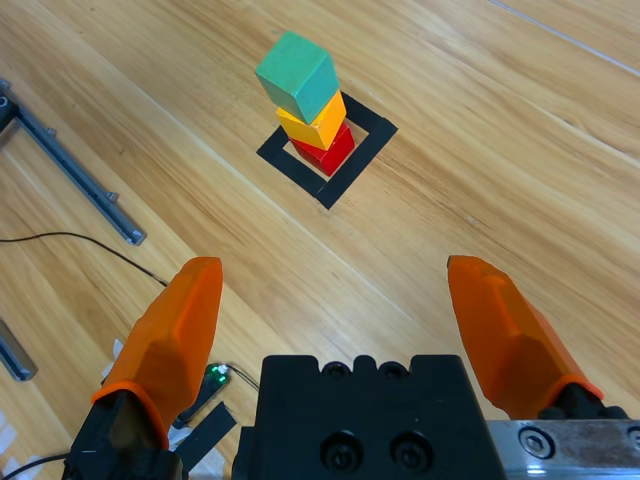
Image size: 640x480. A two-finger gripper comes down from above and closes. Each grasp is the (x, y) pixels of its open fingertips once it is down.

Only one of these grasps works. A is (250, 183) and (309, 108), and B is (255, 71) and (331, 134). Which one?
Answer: B

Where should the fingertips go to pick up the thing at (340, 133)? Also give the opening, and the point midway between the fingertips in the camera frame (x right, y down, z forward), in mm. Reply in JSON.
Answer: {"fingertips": [[256, 102], [352, 80]], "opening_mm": 77, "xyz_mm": [-13, -121, 302]}

